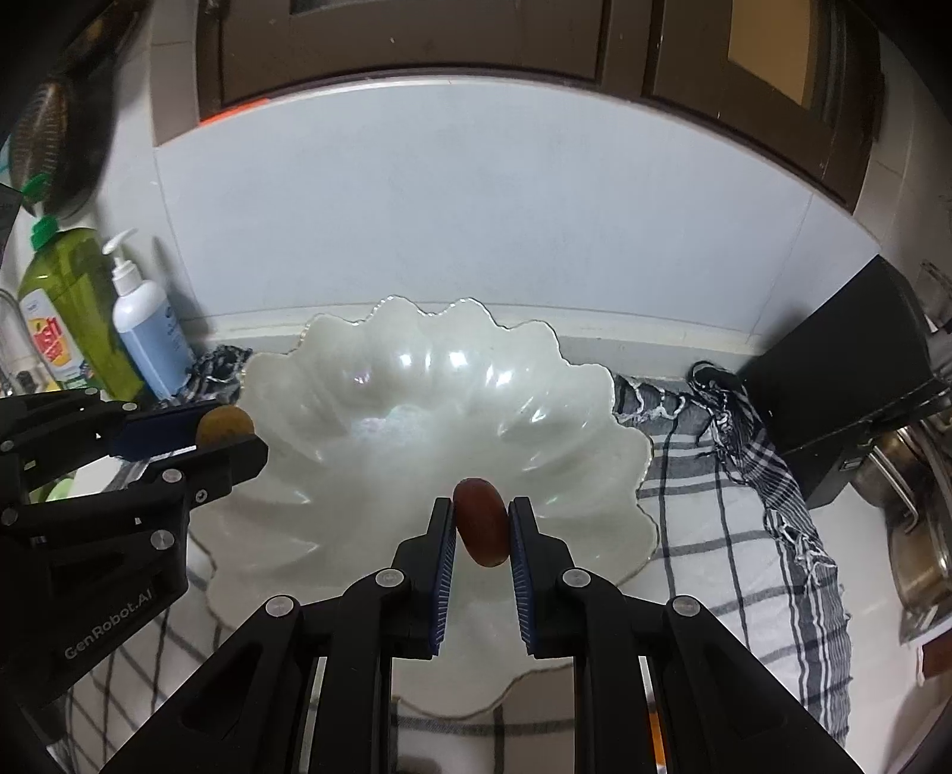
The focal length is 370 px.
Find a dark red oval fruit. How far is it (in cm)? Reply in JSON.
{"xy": [481, 523], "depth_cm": 11.4}
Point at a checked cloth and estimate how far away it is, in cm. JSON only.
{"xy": [732, 512], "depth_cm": 24.8}
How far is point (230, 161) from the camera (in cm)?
18.1
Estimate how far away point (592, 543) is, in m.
0.191
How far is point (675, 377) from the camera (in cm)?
34.4
